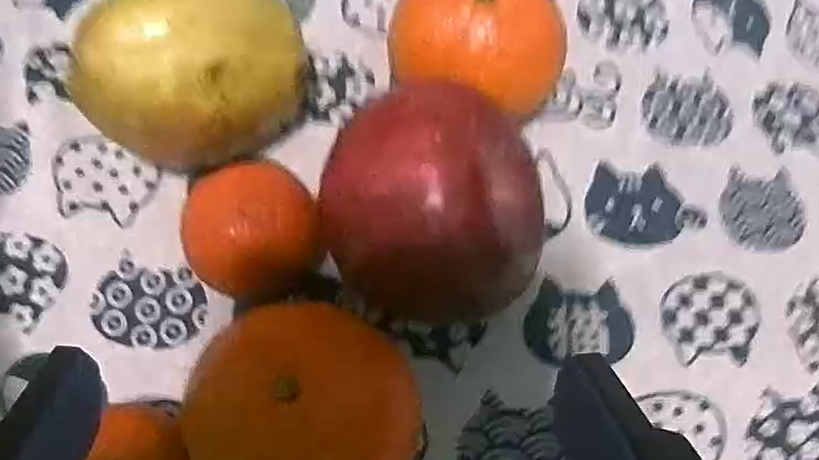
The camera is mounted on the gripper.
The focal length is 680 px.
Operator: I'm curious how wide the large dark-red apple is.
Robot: A gripper closing on the large dark-red apple needs an opening of about 0.064 metres.
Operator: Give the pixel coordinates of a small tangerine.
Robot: (250, 229)
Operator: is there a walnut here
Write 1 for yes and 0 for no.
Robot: 0
